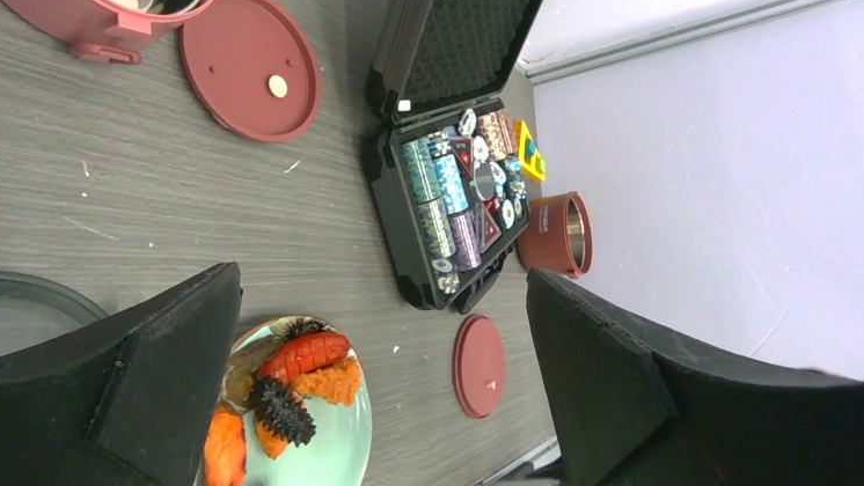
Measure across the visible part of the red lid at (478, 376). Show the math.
Actual size ≈ 14.0 cm
Endpoints: (478, 315), (478, 418)
Size in the image = 418 - 315 = 103 px
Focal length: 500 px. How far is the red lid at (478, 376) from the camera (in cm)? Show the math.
Distance from the camera = focal length * actual size / size in the image = 500 * 14.0 / 103 = 68.0 cm
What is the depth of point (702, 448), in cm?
6.6
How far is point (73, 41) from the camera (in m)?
0.323
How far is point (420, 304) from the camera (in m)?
0.574
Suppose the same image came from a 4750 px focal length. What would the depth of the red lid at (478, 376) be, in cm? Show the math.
Distance from the camera = focal length * actual size / size in the image = 4750 * 14.0 / 103 = 645.6 cm
